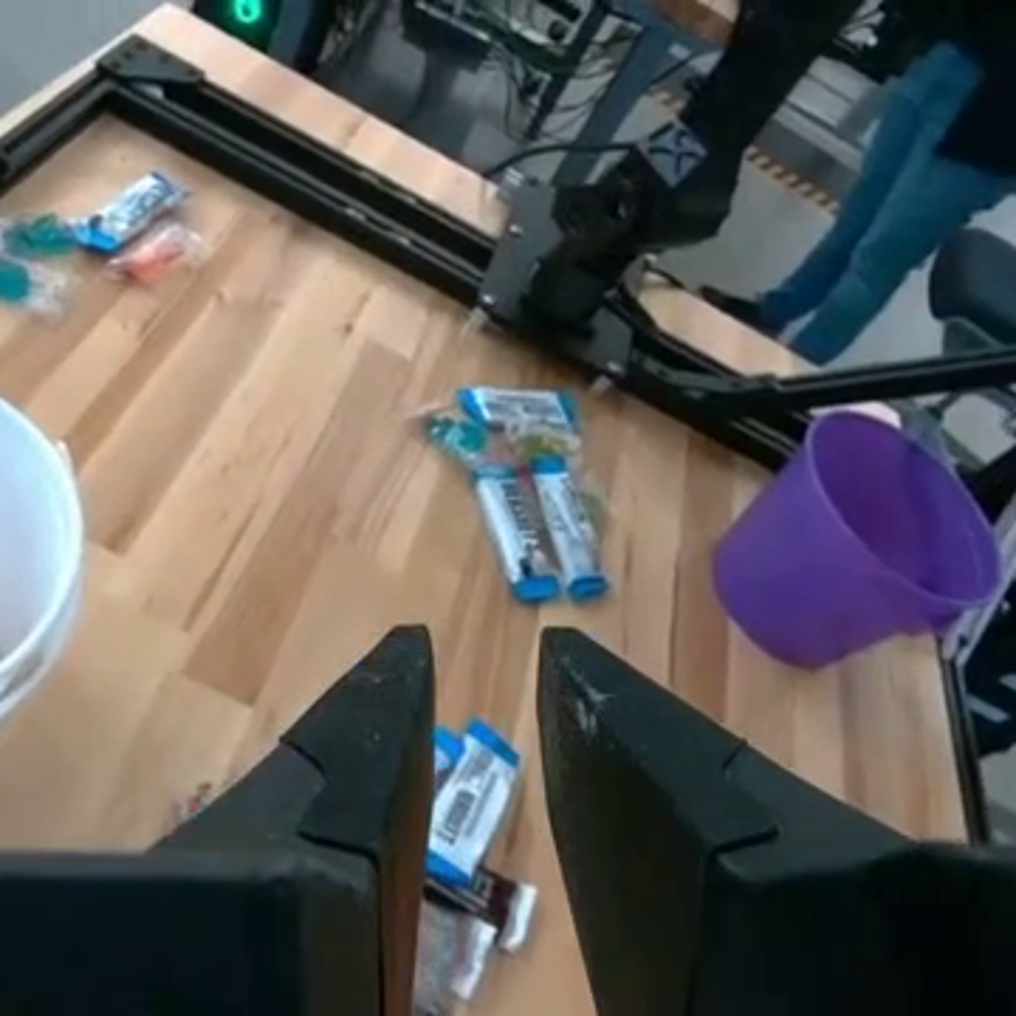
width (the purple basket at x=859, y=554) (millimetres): 127
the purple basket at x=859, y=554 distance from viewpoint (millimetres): 524
